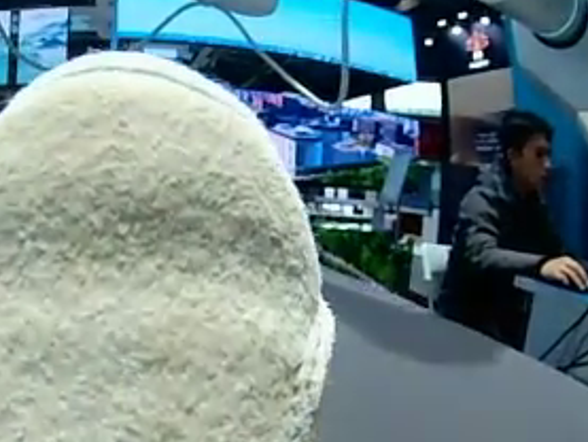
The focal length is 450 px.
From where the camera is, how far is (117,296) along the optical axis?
2.07 inches

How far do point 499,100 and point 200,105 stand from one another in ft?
16.421

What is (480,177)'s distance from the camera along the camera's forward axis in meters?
1.533

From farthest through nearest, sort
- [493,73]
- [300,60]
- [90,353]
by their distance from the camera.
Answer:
1. [493,73]
2. [300,60]
3. [90,353]

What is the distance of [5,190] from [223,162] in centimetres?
3.0

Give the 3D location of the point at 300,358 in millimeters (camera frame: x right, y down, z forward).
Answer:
(1, 19, 62)

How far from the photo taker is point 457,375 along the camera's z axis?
0.978 ft

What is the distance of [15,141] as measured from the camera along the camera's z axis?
2.04 inches

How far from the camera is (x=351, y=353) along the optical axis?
1.051 ft

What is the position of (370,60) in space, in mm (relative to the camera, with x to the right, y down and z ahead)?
(566, -1058, 2853)

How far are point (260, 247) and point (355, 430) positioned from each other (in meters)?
0.177

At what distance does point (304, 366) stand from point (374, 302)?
0.450m

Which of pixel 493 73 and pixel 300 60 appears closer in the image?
pixel 300 60

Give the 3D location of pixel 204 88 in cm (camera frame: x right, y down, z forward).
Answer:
(-1.3, -2.1, 6.9)

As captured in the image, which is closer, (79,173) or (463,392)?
(79,173)

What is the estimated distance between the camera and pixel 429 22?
15.045 ft

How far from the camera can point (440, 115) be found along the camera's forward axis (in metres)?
5.097

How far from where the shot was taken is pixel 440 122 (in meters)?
5.135

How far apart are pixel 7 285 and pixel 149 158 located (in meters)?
0.025

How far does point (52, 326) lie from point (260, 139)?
0.137ft

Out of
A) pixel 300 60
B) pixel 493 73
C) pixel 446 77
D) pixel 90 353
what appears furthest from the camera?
pixel 446 77

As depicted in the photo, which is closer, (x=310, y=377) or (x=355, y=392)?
(x=310, y=377)

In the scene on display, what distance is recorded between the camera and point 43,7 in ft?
13.149
